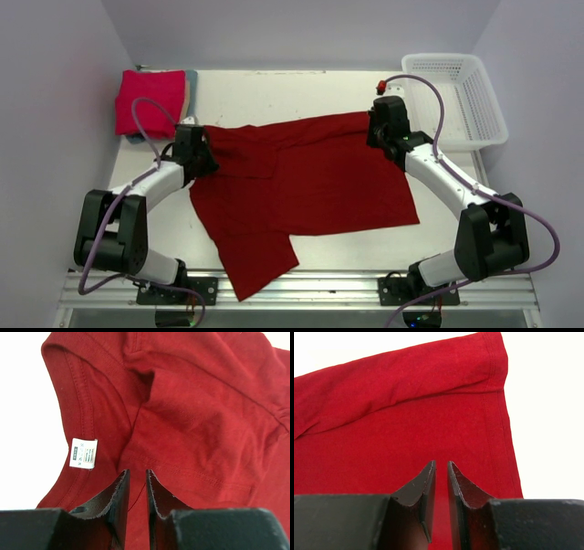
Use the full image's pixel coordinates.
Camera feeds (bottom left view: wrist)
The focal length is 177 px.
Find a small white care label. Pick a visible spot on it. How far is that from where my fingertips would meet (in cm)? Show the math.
Where the fingertips would meet: pixel (138, 471), depth ≈ 14.8 cm
Small white care label: pixel (83, 453), depth ≈ 15.9 cm
Ahead = object depth − fingertip depth = 15.9 − 14.8 = 1.1 cm
Right of the fingertips ≈ -5.0 cm
Down from the fingertips ≈ -1.5 cm
Straight-line distance = √(ahead² + right² + down²) = √(1.1² + (-5.0)² + (-1.5)²) = 5.3 cm
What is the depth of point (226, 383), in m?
0.182
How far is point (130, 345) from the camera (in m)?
0.147
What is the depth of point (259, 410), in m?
0.208
